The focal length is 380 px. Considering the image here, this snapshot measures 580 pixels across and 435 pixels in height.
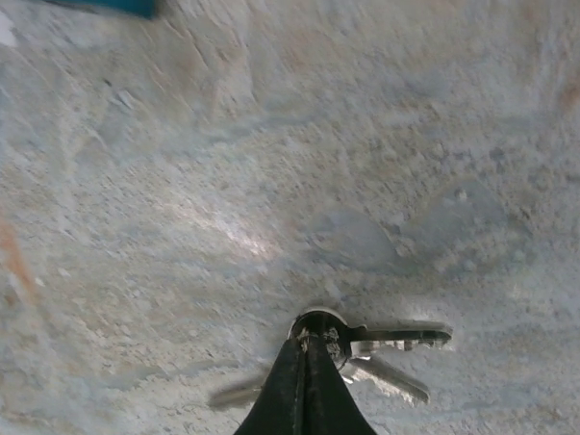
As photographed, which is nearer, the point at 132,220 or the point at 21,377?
the point at 132,220

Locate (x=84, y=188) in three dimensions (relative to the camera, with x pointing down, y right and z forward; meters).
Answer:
(-0.008, -0.059, 0.108)

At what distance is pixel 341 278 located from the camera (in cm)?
9.9

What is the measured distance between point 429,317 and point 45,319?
0.12 m

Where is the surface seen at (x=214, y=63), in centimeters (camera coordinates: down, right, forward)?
(-3.7, -1.8, 9.0)

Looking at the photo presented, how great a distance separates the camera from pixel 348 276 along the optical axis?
0.10 m

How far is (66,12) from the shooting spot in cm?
9.4

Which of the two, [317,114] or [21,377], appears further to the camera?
[21,377]

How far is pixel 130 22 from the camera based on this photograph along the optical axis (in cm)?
9.1

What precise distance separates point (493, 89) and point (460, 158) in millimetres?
16

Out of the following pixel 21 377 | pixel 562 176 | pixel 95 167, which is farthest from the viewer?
pixel 21 377

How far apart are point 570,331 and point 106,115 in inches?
5.13

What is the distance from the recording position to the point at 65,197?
0.11m

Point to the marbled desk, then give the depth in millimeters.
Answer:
[177,134], 97 millimeters

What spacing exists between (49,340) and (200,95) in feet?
0.33

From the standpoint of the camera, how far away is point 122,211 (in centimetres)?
10.7

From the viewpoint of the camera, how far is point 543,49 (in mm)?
75

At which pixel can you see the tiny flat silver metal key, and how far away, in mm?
(408, 333), 100 mm

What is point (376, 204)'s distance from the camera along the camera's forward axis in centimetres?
9.1
